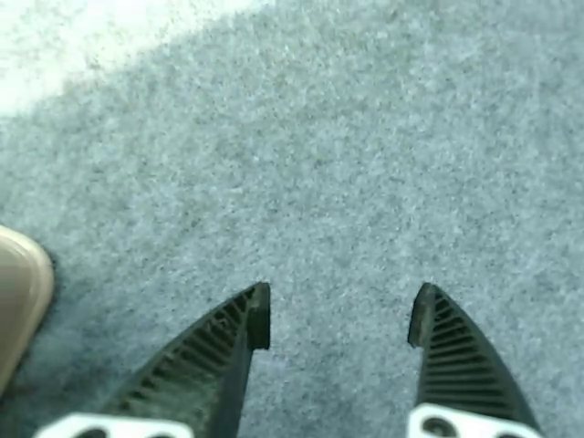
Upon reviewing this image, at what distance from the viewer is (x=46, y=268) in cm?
13.8

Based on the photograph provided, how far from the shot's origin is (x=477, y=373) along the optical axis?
0.09 meters

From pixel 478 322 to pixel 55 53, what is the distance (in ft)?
0.61

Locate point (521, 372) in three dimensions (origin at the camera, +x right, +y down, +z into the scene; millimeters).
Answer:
(79, 55, 149)

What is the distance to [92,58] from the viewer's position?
0.15 m

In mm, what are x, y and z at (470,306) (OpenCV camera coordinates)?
(62, 32, 153)

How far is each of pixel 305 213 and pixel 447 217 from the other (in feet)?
0.18

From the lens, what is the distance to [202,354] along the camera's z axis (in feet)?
0.30

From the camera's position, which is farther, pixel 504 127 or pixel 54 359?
pixel 504 127

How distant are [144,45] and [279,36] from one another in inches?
2.05

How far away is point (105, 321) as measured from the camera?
0.14 metres

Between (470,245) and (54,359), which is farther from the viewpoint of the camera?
(470,245)

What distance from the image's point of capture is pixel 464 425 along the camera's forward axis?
0.245 feet

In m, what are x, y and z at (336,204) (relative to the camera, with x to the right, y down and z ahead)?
(0.013, -0.006, 0.154)

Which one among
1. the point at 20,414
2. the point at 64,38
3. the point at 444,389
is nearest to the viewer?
the point at 444,389

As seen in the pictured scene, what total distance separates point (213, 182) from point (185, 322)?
0.05 metres

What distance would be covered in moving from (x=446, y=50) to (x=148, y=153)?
12.6 centimetres

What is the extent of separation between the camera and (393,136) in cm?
16.2

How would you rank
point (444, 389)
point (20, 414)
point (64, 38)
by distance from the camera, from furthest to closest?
point (64, 38)
point (20, 414)
point (444, 389)

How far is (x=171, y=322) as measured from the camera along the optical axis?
0.14m

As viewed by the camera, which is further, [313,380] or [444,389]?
[313,380]

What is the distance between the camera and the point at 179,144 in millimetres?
152

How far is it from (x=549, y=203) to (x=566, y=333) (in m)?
0.05
